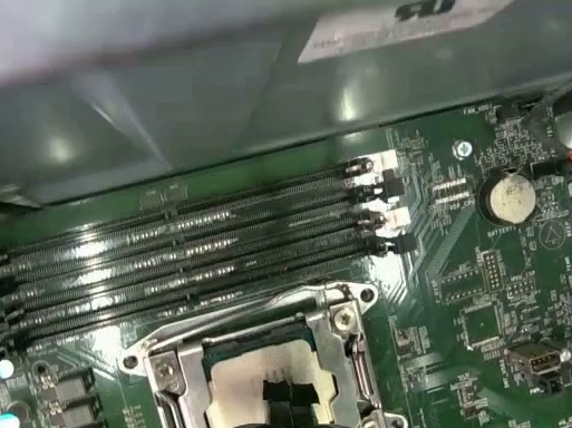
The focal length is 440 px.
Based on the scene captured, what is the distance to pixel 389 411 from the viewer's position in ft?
0.593

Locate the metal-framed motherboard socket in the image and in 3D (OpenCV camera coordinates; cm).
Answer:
(336, 323), at (1.9, 4.2, 17.0)

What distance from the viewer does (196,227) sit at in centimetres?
16.5

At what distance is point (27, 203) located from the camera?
0.504 feet

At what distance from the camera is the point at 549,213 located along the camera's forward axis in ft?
0.631

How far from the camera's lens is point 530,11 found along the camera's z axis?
0.241ft

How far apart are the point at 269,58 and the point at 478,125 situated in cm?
14.8

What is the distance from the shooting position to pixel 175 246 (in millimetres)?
163

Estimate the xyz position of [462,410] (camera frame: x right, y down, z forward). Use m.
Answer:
(0.075, 0.084, 0.186)

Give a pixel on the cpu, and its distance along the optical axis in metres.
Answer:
(233,391), 0.162 metres

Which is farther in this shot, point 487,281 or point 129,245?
point 487,281

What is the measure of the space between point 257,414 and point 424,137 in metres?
0.127

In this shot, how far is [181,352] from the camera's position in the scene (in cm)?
16.0

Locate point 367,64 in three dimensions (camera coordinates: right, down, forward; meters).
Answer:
(0.014, -0.026, 0.079)

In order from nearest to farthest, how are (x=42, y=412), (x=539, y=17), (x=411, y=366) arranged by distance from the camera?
1. (x=539, y=17)
2. (x=42, y=412)
3. (x=411, y=366)

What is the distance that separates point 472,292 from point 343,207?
0.067m

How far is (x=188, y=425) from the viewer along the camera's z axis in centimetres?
16.1

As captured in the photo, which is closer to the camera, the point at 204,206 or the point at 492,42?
the point at 492,42

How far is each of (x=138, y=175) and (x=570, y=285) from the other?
18.6cm
